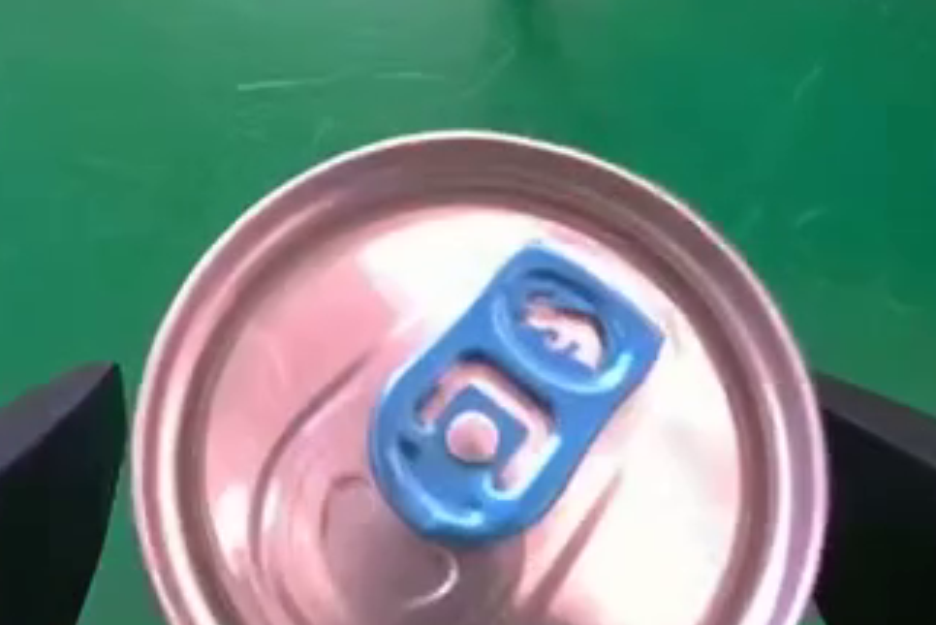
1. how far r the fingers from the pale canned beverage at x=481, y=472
2.7 centimetres
